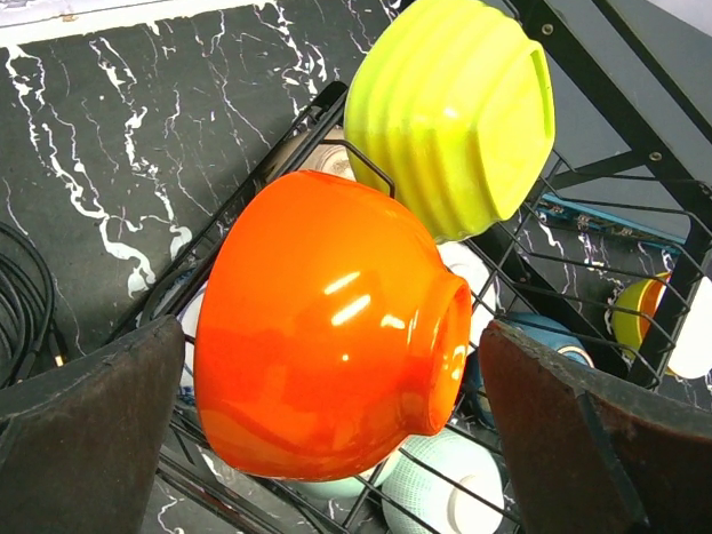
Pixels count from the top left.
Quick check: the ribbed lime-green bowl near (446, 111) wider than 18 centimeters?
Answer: Nope
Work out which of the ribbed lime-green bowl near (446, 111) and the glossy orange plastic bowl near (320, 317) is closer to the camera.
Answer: The glossy orange plastic bowl
